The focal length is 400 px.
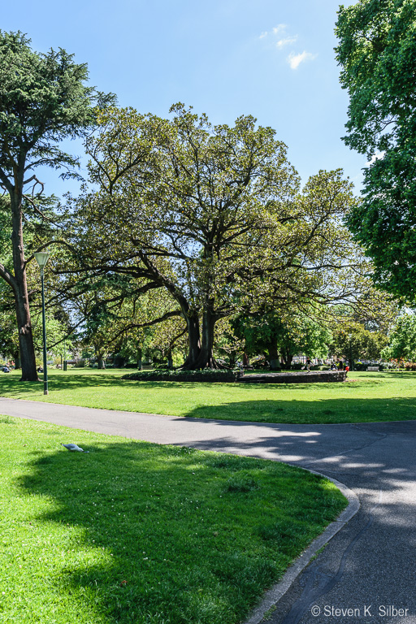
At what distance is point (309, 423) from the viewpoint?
11.8 metres

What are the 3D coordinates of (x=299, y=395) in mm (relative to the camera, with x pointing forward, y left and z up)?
(19719, -4530, -4127)

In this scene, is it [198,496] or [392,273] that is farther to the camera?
[392,273]

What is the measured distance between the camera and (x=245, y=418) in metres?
12.5

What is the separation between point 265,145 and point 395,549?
27023 mm

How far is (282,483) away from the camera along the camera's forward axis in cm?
594

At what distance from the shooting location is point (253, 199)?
26.3m

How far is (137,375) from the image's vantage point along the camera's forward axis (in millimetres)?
31547

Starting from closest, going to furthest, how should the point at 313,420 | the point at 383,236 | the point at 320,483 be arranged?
the point at 320,483 → the point at 313,420 → the point at 383,236

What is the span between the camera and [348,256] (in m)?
27.2

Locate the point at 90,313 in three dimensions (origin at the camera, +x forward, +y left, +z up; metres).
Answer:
(26.34, 7.77, -0.08)

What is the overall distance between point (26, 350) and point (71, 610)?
26356 millimetres

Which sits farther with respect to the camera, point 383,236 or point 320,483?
point 383,236

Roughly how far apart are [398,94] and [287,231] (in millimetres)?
12679

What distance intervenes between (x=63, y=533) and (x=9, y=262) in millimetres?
39565

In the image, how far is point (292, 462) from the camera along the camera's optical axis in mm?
7465

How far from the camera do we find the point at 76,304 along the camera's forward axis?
3036cm

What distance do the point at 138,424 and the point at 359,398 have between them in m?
10.8

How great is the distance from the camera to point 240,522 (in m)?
4.49

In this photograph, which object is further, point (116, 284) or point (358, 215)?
point (116, 284)

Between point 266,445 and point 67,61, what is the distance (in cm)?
2687

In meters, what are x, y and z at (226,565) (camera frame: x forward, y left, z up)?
(3.58, -0.16, -2.28)

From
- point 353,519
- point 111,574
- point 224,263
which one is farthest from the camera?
point 224,263
